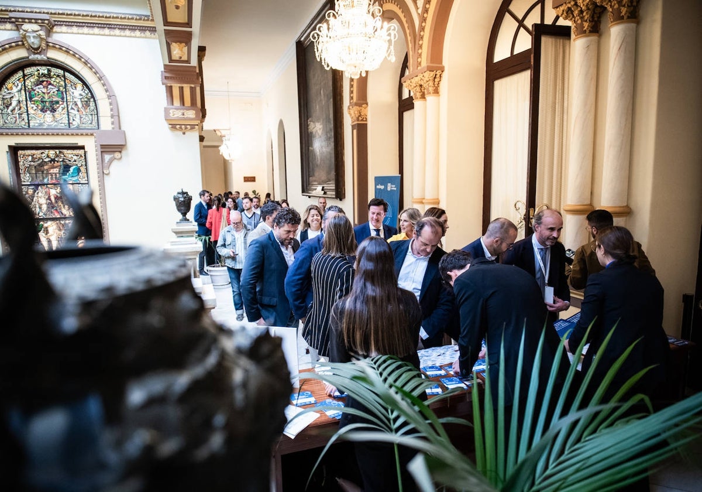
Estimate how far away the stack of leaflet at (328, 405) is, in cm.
240.2
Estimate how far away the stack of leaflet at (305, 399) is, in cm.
251.0
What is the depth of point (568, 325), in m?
3.281
